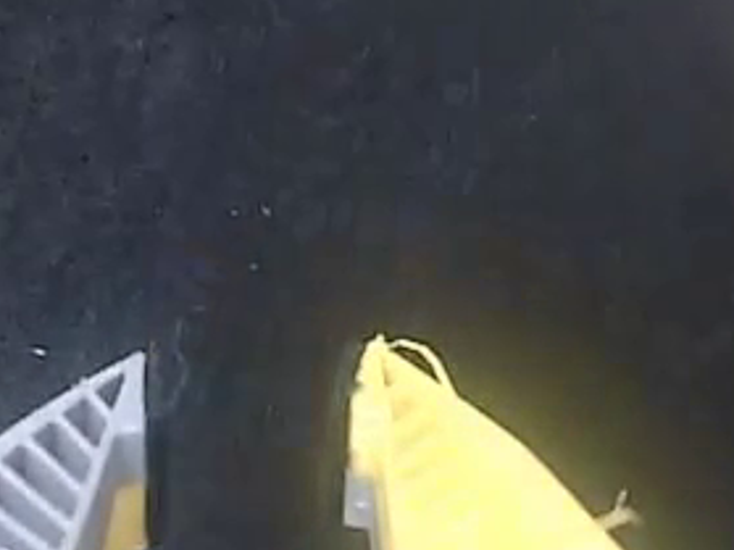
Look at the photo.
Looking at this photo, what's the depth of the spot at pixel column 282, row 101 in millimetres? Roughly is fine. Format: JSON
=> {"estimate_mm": 154}
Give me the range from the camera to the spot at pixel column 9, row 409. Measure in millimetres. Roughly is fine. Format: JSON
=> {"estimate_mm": 149}
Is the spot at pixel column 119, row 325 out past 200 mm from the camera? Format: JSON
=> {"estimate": false}
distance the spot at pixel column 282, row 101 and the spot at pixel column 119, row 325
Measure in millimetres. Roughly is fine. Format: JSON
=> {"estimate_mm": 36}
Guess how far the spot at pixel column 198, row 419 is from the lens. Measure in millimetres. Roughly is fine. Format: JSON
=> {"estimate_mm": 153}
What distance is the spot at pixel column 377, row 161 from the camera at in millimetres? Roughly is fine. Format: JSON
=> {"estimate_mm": 156}
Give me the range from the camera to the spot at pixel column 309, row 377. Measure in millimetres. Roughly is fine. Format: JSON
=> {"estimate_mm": 155}
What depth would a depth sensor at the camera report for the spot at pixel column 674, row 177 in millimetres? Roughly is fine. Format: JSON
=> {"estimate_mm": 163}
